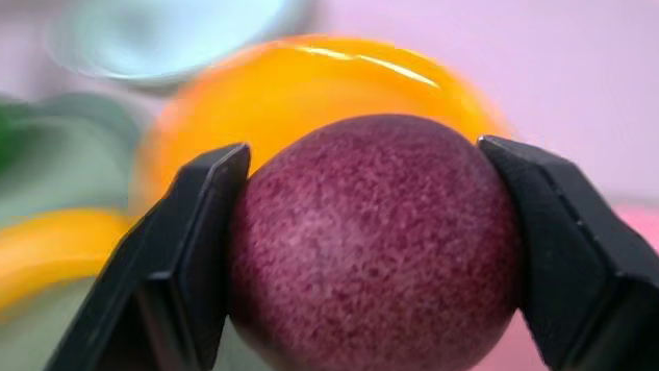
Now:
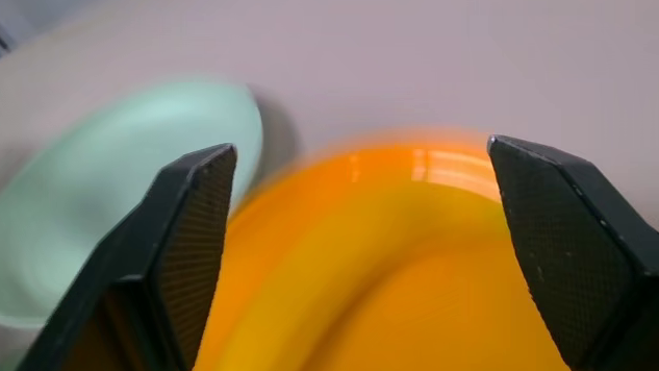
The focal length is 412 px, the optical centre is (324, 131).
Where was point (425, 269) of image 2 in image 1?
hidden
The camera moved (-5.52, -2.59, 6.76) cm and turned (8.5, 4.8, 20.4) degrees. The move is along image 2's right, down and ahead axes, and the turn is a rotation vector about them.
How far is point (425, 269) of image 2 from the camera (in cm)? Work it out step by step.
Same point in image 1: hidden, so can't triangulate
Depth ≈ 18.1 cm
